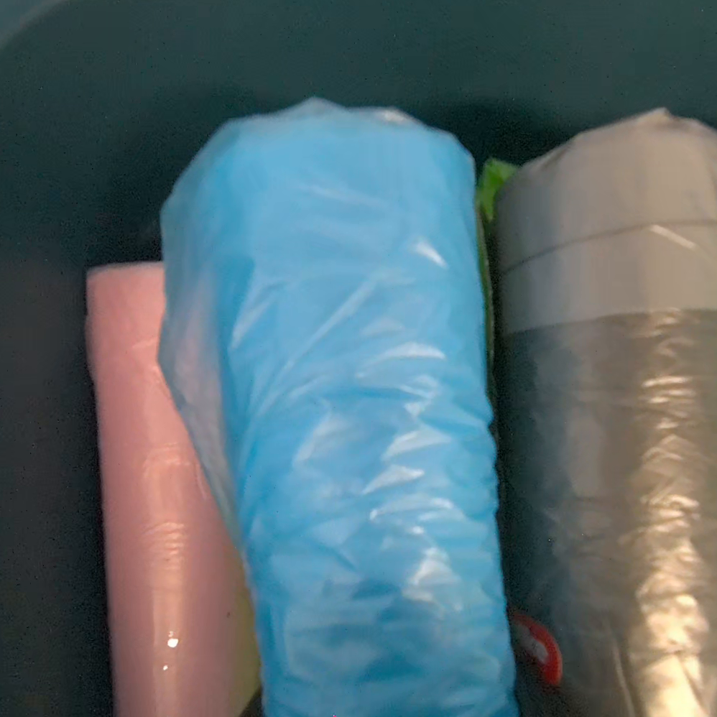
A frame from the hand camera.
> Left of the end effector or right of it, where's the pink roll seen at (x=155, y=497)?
Left.
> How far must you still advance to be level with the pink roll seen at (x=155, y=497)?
1.1 in.
